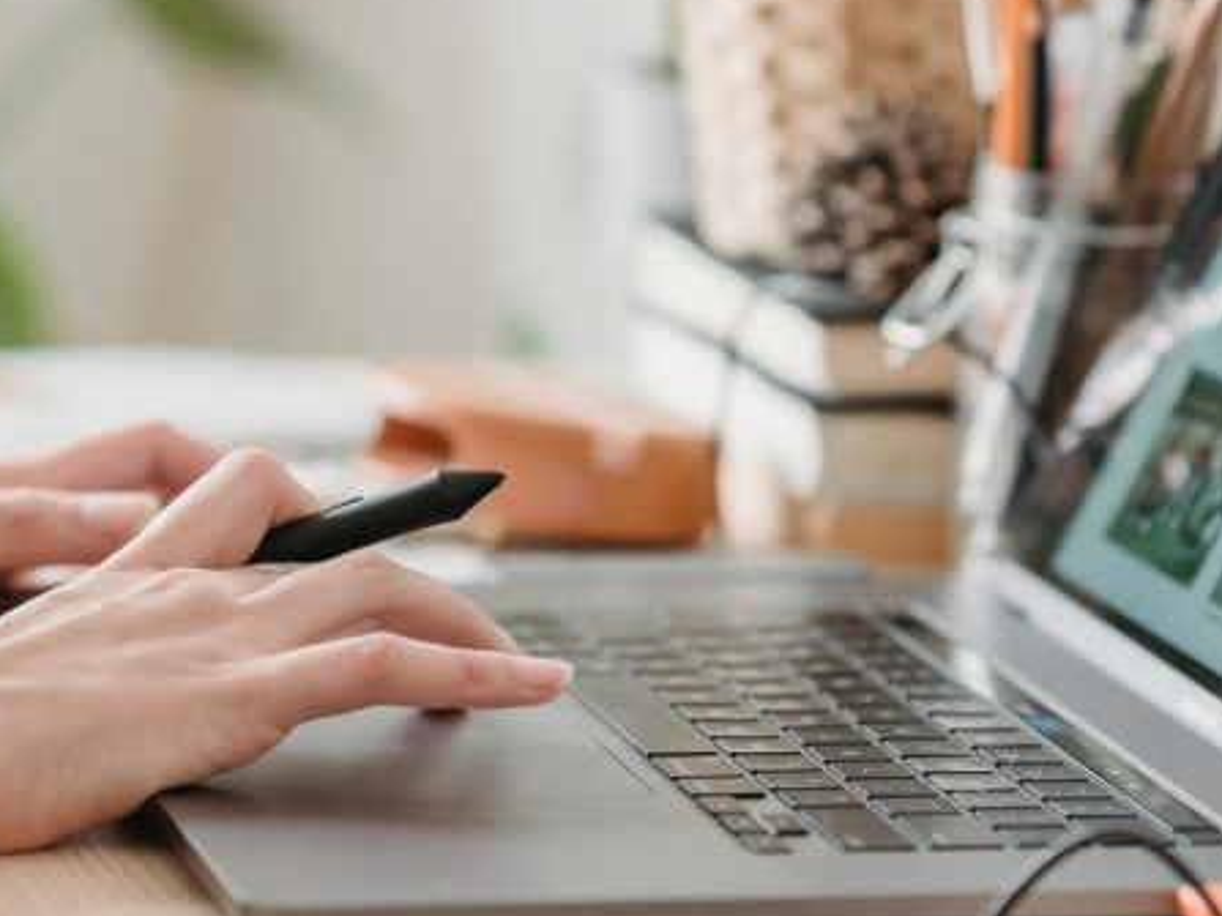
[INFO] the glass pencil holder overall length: 10 cm
